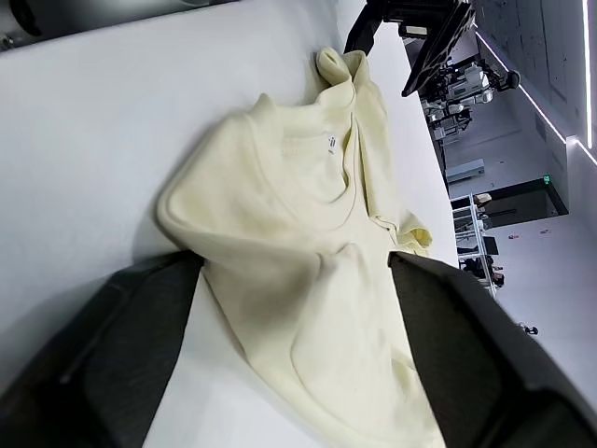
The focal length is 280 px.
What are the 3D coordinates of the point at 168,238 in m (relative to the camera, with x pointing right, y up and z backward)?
(-0.038, 0.000, -0.083)

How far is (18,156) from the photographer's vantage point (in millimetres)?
60

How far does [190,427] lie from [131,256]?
5.2cm

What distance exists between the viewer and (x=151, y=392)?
0.069 m

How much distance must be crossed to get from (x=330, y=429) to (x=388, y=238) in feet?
0.529

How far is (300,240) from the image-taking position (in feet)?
0.425

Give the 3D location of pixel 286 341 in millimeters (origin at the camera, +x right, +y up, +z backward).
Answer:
(-4, -37, -104)

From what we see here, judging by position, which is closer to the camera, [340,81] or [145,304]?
[145,304]

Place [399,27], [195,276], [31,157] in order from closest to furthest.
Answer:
[31,157]
[195,276]
[399,27]

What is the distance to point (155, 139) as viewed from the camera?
86 millimetres

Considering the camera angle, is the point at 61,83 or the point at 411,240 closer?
the point at 61,83

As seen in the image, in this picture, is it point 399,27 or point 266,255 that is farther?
point 399,27

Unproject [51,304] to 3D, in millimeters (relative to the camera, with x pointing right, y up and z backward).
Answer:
(-53, -14, -61)

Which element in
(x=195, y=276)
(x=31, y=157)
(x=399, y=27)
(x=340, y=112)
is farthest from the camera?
(x=399, y=27)

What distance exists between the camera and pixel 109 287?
2.49 inches

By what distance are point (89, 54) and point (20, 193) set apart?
0.044m

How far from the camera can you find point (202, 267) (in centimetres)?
9.3

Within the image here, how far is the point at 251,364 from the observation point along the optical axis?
0.104 m

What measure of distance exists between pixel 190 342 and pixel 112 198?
1.85 inches

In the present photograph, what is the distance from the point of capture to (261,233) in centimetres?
10.9

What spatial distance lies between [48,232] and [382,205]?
0.719ft

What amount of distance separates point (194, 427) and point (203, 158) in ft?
0.268

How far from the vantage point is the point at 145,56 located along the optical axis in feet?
0.296
